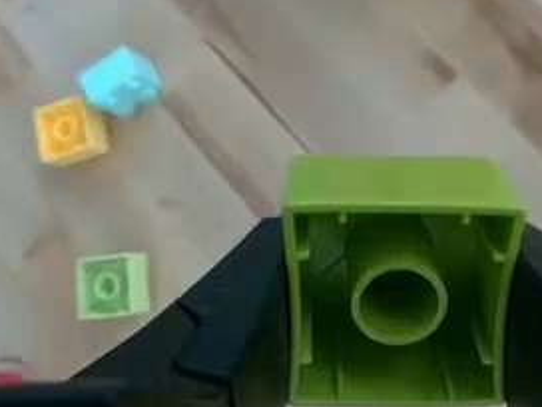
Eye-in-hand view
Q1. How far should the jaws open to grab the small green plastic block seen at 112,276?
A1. ~1.5 inches.

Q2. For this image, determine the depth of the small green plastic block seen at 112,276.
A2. ~13.4 inches.

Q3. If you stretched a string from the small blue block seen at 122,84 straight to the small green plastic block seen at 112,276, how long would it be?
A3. ~4.0 inches.

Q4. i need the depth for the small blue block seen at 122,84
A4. ~13.8 inches.

